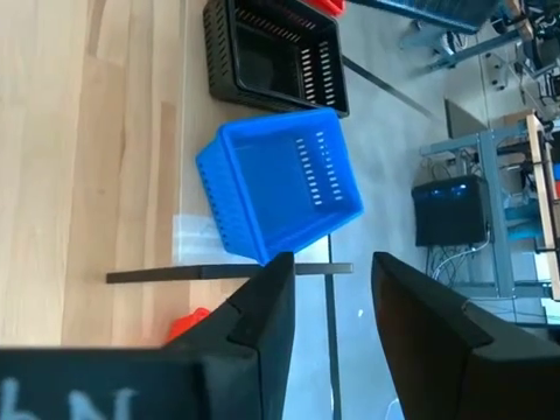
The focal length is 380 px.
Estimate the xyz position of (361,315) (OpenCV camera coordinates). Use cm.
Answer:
(46.7, 60.7, 216.4)

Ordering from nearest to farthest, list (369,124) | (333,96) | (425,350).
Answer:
(425,350) < (333,96) < (369,124)

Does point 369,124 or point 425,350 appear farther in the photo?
point 369,124

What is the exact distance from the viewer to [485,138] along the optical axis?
2657 millimetres

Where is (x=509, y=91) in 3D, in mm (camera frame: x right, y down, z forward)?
(3282, -1695, 5263)

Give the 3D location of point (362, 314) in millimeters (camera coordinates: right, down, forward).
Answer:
(477, 604, 2175)

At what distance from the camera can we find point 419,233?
280.1 centimetres

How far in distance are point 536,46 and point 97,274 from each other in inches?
160.49

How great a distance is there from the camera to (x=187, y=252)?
315 millimetres

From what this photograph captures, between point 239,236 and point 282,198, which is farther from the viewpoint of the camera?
point 282,198

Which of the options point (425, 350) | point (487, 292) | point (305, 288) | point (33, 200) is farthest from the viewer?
point (487, 292)

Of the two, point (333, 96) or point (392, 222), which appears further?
point (392, 222)

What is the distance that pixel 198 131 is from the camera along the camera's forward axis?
34.2cm

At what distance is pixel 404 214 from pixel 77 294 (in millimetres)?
2533

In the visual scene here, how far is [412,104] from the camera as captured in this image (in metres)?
3.048

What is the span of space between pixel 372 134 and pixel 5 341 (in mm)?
2408

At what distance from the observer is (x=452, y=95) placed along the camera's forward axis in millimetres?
3669

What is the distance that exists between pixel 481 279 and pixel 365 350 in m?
1.518

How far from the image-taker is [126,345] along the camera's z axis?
16.36 inches

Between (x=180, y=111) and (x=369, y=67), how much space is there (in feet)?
8.312

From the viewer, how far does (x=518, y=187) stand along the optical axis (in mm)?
2970

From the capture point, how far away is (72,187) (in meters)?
0.399

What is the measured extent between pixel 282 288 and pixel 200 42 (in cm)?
33.8
